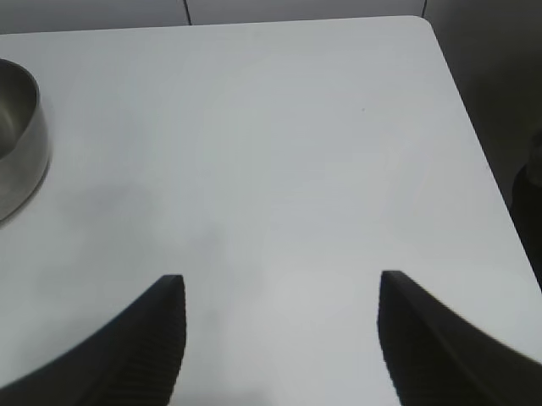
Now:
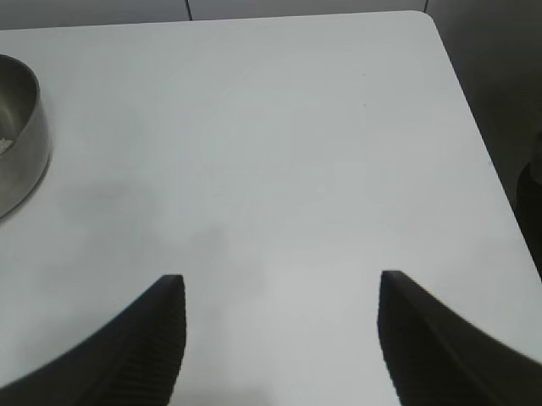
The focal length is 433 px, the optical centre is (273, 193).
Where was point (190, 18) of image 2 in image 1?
[190, 23]
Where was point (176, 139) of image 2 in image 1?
[175, 142]
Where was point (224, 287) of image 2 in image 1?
[223, 289]
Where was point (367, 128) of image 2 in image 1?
[366, 132]
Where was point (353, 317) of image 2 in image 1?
[352, 320]
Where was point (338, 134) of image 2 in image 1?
[336, 138]
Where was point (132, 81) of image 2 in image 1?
[131, 85]
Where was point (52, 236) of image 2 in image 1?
[51, 239]
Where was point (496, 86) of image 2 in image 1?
[494, 90]
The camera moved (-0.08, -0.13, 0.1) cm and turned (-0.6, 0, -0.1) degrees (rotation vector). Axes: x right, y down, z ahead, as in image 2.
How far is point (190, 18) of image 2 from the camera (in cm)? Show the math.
Match in image 1: (190, 23)
Lens distortion: small
Without the rotation = (190, 23) rotated by (0.6, 0, 0.1) degrees = (190, 18)
Parallax in x = 190 - 190 = 0 px, too small to triangulate
Depth ≈ 66.1 cm
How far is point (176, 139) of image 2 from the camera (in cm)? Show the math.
Match in image 1: (175, 142)
Lens distortion: small
Without the rotation = (175, 142) rotated by (0.6, 0, 0.1) degrees = (175, 137)
Parallax in y = 137 - 139 = -2 px, too small to triangulate
Depth ≈ 47.6 cm
